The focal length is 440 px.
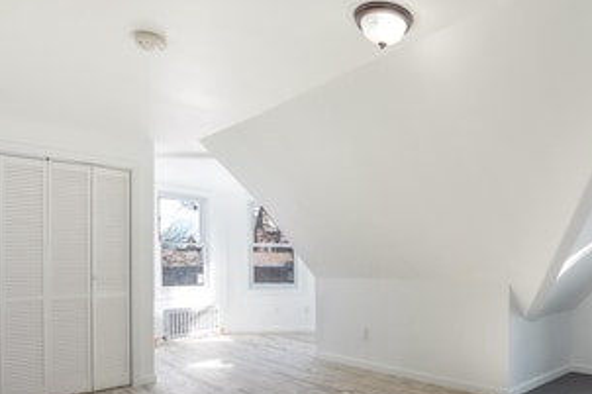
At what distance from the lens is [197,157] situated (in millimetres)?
6735

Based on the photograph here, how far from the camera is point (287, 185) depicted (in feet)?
15.5

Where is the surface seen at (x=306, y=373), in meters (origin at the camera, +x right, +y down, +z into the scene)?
(0.16, 2.04, 4.96)

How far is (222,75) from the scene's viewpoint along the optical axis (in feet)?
11.4

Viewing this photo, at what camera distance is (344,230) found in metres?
4.71

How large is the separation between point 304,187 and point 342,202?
418 millimetres

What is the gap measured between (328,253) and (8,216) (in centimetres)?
287

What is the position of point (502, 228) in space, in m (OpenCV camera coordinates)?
(1.64, 0.23, 3.18)

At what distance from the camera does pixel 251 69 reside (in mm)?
3314

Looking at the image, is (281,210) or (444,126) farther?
(281,210)

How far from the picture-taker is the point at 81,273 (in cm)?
482

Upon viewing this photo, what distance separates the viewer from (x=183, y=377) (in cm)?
511

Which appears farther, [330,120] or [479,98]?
[330,120]

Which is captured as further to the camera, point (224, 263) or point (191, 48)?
point (224, 263)

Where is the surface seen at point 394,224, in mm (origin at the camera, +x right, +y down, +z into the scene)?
(965, 265, 4081)

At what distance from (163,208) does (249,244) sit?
144 centimetres

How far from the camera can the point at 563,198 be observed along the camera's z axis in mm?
2605

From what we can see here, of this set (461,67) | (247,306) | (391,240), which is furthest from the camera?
(247,306)

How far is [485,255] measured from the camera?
11.7 ft

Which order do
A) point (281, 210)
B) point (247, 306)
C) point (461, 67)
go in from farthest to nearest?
point (247, 306) → point (281, 210) → point (461, 67)

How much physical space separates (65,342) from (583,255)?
4.76 m

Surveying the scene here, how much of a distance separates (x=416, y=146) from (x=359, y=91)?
546mm

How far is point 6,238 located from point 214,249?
3906 millimetres
